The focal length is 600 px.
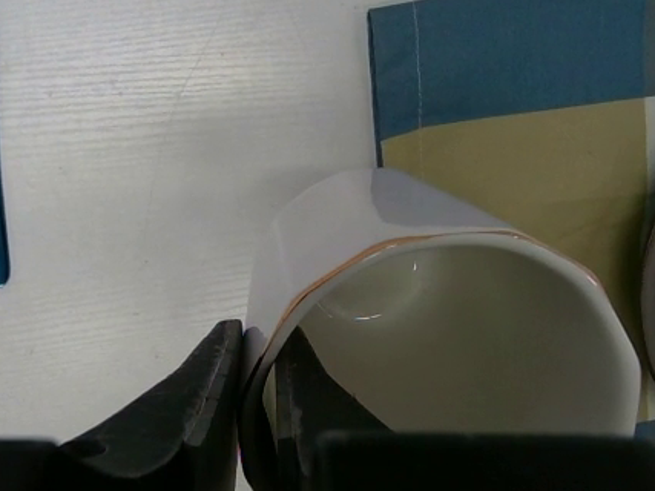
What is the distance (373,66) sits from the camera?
0.305m

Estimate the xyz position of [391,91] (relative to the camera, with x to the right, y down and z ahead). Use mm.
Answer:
(32, -77, 308)

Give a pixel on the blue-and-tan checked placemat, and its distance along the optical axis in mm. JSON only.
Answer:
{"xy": [520, 149], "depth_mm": 327}

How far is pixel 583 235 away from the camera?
0.344m

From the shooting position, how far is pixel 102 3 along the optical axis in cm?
27.9

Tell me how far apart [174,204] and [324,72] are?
0.332 feet

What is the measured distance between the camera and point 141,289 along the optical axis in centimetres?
30.9

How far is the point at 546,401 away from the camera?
14.4 centimetres

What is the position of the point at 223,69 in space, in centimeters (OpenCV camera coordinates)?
(-5.2, -8.6, 29.6)

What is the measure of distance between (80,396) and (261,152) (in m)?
0.164

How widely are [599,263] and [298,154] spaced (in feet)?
0.597

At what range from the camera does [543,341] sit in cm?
14.2

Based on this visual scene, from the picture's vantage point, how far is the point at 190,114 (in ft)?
0.974

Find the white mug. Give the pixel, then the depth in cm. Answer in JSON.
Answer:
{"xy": [459, 304], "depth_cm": 18.4}

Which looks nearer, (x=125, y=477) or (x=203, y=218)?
(x=125, y=477)

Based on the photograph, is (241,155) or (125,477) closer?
(125,477)

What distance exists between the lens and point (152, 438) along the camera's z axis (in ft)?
0.248

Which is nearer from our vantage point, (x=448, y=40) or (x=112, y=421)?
(x=112, y=421)

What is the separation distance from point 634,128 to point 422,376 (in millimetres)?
223
